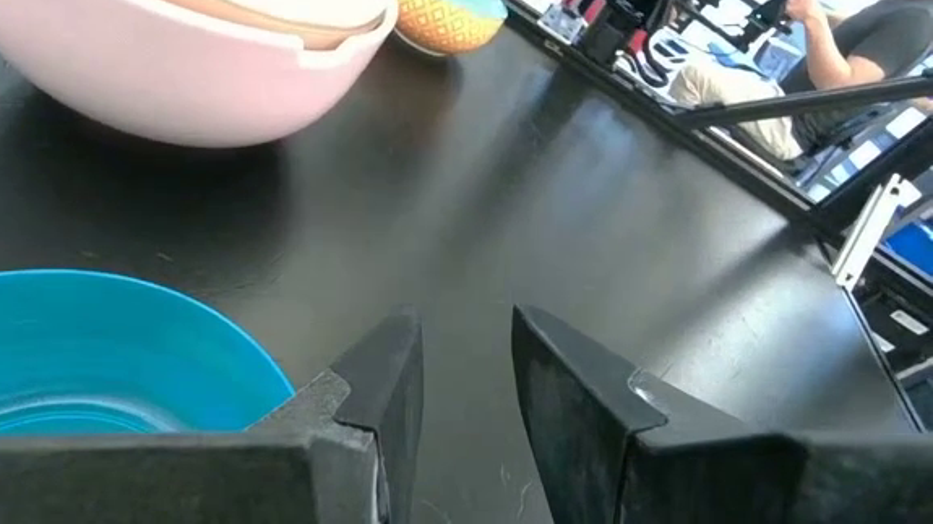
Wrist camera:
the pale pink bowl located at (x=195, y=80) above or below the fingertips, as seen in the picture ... Above
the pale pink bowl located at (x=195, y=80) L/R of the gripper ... Left
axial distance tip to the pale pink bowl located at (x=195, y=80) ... 11 cm
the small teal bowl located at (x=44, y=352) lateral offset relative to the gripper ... 12 cm to the left
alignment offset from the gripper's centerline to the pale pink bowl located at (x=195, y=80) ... 9 cm to the left / 4 cm up
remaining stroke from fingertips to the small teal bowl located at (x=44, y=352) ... 4 cm
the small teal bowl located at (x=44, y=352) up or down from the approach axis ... Down
